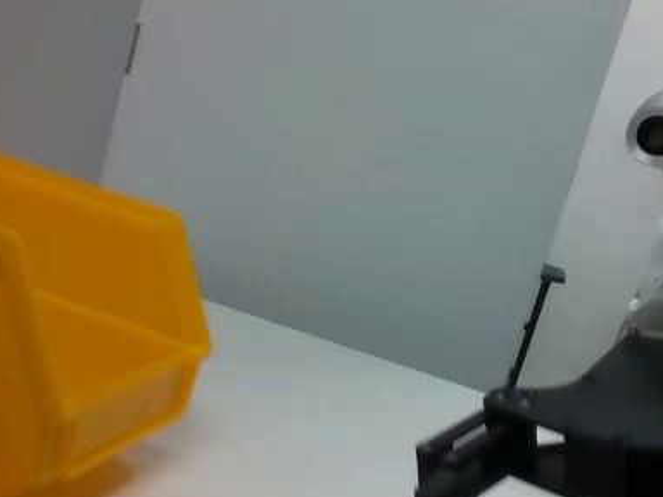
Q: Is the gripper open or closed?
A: It isn't clear whether the gripper is open or closed, because only part of the black mechanism is in view.
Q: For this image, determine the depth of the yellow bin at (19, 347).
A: Roughly 15.7 in from the viewpoint.
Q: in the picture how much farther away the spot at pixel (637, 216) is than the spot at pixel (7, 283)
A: Around 85.9 in deeper.
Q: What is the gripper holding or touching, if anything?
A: The gripper doesn't appear to be holding anything in the part that is visible.
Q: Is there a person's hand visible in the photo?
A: No, there is no person's hand in view.
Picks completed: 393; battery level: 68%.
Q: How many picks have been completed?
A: 393 picks have been completed.
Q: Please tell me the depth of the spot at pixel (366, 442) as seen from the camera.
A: That's 25.0 in.
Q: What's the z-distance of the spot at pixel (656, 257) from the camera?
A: Depth: 93.5 in.
